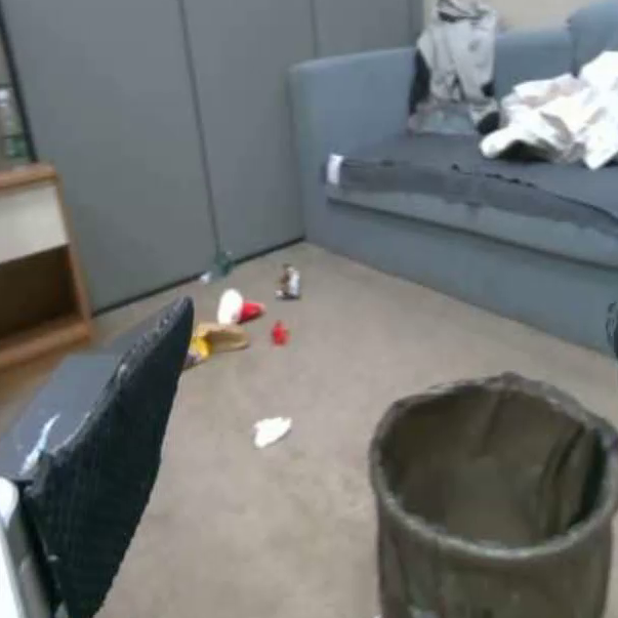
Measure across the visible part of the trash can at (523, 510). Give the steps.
Physical size ≈ 21.1 cm
Edge pixels: (376, 505), (615, 514)
Size in the image = √((615 - 376)² + (514 - 505)²) = 239 px
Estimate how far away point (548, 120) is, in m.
1.355
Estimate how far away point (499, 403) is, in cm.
62.2
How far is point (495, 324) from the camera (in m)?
1.374
